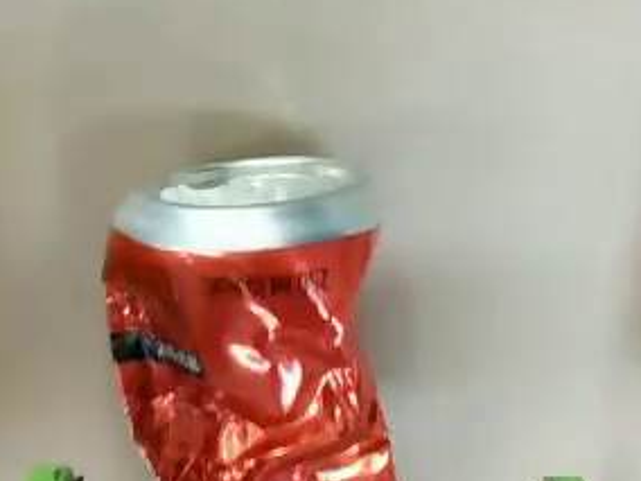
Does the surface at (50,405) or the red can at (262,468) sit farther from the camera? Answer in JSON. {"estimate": "surface at (50,405)"}
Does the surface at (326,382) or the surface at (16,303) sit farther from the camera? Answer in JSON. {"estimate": "surface at (16,303)"}
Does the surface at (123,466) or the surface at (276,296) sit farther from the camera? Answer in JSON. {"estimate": "surface at (123,466)"}
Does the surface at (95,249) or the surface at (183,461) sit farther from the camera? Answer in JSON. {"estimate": "surface at (95,249)"}
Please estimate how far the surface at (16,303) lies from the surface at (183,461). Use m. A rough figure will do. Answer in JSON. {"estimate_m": 0.06}
